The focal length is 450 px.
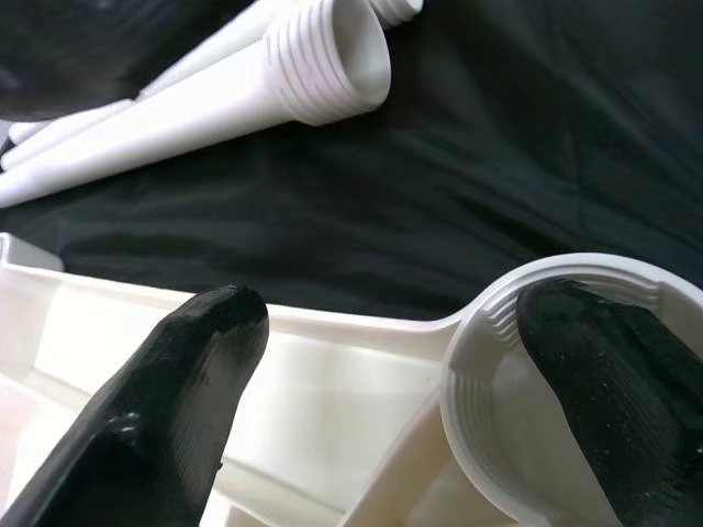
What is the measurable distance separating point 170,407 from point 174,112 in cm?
18.9

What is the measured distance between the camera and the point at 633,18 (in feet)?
0.436

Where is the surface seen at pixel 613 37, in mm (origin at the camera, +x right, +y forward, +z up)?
(77, 134, 67)

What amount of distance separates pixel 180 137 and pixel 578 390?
0.208 m

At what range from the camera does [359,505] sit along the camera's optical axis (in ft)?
0.393

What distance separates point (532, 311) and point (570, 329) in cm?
1.5

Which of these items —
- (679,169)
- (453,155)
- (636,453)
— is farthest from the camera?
(453,155)

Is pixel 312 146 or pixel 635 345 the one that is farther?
pixel 312 146

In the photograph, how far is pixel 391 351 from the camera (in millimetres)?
146

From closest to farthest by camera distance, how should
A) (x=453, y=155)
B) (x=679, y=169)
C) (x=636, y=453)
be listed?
1. (x=636, y=453)
2. (x=679, y=169)
3. (x=453, y=155)

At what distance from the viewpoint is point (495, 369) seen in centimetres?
10.9

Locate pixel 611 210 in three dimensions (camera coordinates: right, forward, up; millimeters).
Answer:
(67, 118, 14)

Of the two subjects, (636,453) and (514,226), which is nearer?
(636,453)

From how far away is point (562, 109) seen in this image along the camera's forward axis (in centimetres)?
13.4

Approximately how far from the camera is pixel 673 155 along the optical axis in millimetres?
114

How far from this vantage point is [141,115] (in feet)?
0.773

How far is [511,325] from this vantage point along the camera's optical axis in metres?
0.105

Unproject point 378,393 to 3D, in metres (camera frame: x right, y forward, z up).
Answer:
(0.007, 0.145, -0.042)

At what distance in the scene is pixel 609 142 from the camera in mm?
123

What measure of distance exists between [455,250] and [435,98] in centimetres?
6.0

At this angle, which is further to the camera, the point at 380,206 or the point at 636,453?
the point at 380,206

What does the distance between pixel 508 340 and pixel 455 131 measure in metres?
0.079

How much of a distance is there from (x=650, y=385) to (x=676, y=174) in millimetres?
74
